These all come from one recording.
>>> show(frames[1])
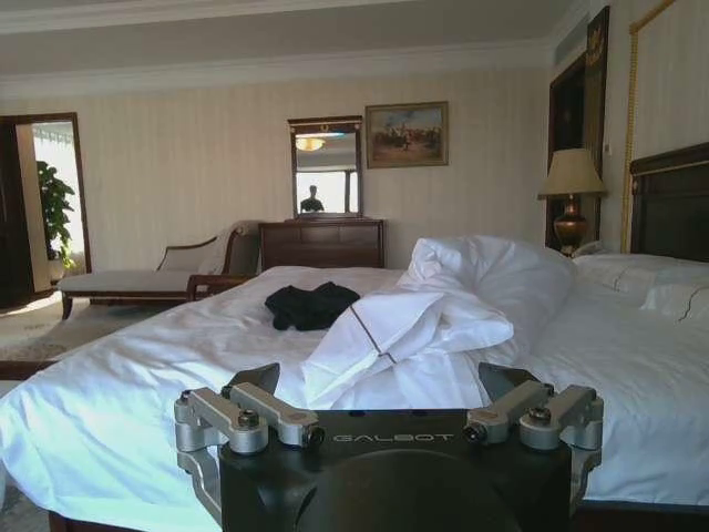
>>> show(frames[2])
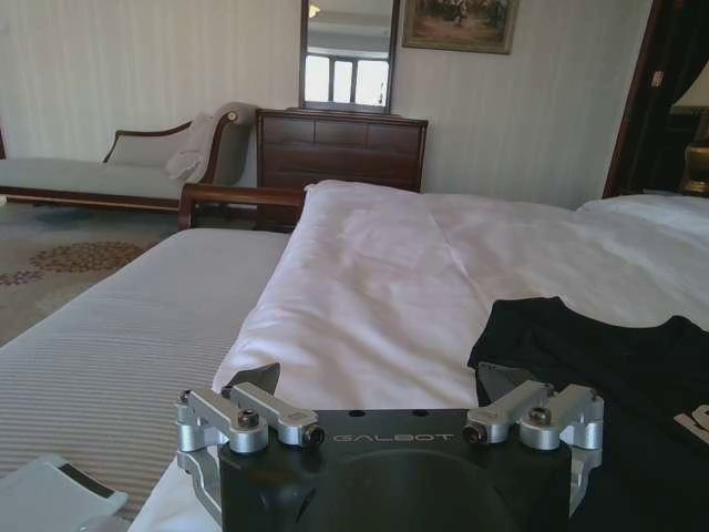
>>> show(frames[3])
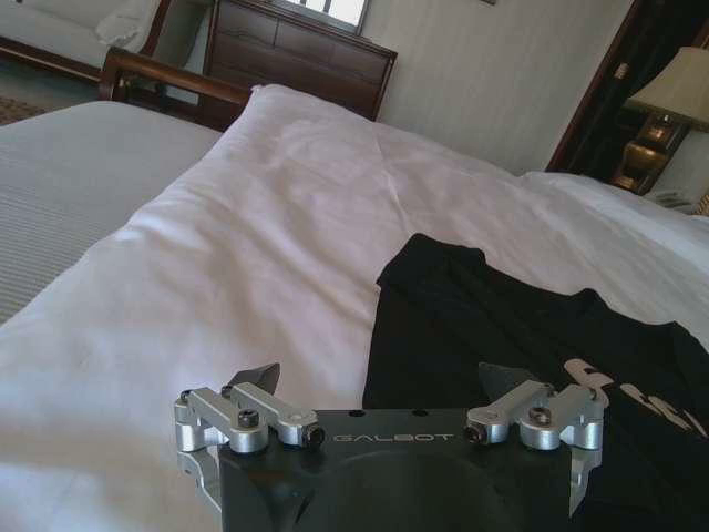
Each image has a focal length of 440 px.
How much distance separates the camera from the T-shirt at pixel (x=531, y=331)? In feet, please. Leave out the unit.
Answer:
1
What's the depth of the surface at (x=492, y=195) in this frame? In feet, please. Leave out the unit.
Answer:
3
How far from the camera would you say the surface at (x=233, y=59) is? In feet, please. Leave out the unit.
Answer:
9
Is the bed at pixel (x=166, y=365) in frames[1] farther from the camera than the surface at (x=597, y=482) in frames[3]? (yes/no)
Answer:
Yes.
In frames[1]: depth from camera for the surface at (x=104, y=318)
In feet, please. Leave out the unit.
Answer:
13
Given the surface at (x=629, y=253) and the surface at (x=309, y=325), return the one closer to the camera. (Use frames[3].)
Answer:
surface at (x=309, y=325)
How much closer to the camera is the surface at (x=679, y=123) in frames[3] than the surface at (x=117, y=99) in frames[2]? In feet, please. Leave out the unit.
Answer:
3
